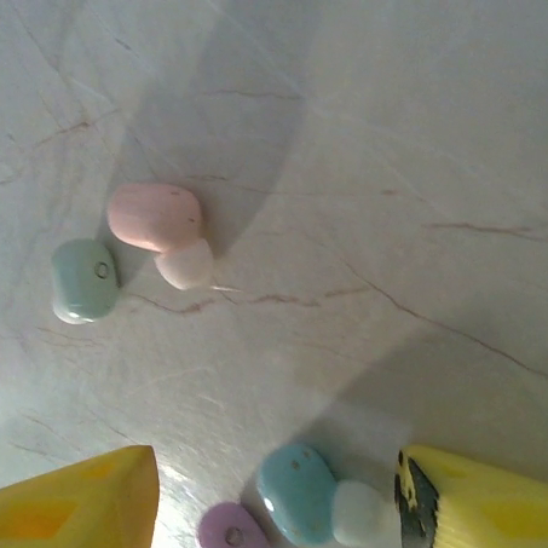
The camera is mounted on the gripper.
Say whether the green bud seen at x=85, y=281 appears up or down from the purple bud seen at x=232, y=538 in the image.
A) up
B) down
A) up
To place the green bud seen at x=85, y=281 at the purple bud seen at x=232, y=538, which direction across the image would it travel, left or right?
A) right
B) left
A) right
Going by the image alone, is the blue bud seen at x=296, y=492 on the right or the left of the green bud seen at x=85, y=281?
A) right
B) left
A) right
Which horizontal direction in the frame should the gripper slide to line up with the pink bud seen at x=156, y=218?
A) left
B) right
A) left
